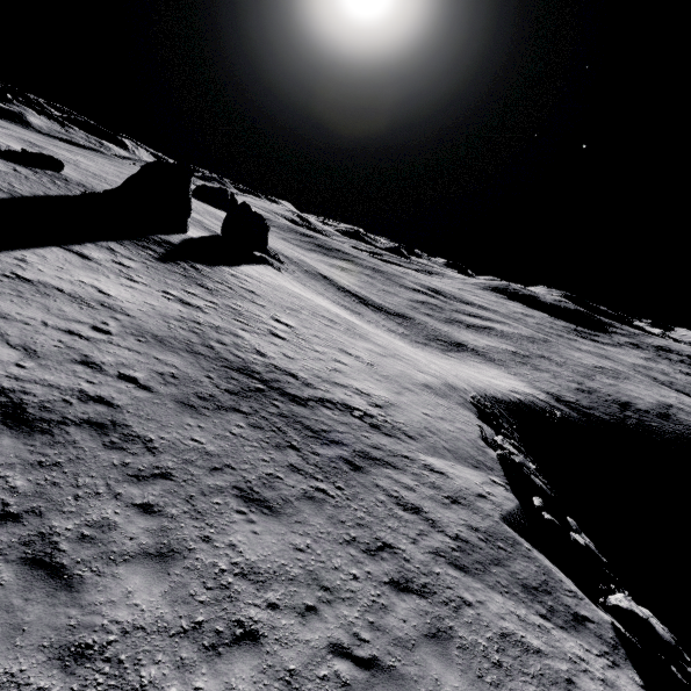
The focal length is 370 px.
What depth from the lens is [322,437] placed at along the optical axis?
43.2 ft

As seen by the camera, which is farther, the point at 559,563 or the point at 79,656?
the point at 559,563

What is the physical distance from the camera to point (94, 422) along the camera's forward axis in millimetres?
9499

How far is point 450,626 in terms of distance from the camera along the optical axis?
26.6ft

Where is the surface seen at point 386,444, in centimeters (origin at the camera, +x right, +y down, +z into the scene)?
(158, 388, 1452)

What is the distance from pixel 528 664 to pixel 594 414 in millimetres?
66356

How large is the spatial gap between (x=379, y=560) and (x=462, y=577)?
237cm

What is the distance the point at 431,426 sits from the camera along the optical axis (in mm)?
17962

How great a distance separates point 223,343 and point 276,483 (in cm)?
859

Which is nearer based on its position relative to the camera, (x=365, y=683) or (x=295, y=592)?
(x=365, y=683)

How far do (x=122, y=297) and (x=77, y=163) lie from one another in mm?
47692

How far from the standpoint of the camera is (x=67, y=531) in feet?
22.4

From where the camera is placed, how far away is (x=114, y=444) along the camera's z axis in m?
9.12

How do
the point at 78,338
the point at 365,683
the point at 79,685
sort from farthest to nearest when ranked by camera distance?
the point at 78,338
the point at 365,683
the point at 79,685

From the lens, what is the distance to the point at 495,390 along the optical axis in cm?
4521

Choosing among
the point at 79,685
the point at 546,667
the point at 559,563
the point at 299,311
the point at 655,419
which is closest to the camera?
the point at 79,685

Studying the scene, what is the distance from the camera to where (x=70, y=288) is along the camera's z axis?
1586 centimetres

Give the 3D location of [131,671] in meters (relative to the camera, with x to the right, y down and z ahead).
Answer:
(-3.14, 4.80, 5.39)

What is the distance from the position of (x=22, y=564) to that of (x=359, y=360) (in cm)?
1830

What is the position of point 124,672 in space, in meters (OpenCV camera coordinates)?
(-3.22, 4.78, 5.35)

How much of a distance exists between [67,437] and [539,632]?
1224cm

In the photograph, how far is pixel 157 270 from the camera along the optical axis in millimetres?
23285

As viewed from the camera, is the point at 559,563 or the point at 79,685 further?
the point at 559,563
